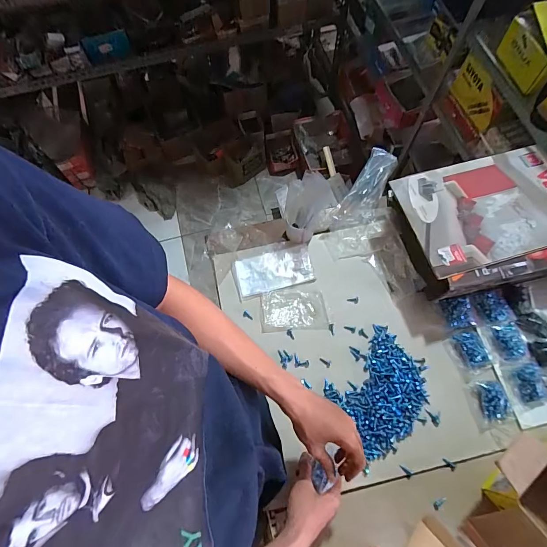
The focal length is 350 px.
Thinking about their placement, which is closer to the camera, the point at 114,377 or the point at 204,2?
the point at 114,377

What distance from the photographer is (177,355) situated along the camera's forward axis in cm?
29.0

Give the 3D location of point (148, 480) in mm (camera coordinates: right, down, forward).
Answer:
(-88, 145, 243)

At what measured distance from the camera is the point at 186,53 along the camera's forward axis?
1.581 metres

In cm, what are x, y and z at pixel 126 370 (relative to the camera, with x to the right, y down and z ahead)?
(-9.8, 6.5, 23.1)

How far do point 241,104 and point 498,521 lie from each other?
1.753 m

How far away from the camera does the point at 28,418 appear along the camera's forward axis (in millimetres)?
163

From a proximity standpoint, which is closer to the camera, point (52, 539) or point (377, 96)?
point (52, 539)

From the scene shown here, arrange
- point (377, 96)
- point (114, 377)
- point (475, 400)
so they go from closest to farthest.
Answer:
1. point (114, 377)
2. point (475, 400)
3. point (377, 96)

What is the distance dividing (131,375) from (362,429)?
0.484m

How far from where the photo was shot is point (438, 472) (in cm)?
58.4

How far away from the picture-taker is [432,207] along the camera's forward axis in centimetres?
64.3

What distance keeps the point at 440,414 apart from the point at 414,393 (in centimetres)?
6.0

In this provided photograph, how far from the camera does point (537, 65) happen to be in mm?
764

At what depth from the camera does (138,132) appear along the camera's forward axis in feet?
5.766

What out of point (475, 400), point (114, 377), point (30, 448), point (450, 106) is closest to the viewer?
point (30, 448)

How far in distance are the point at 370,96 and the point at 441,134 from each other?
15.26 inches

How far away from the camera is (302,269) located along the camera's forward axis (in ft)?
2.339

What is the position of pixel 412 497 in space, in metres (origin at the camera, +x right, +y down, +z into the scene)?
(0.227, 0.368, 0.568)

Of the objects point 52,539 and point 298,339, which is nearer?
point 52,539

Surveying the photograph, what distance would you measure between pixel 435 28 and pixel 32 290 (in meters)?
1.378

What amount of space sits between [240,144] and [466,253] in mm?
1285

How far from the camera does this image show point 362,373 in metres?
0.641
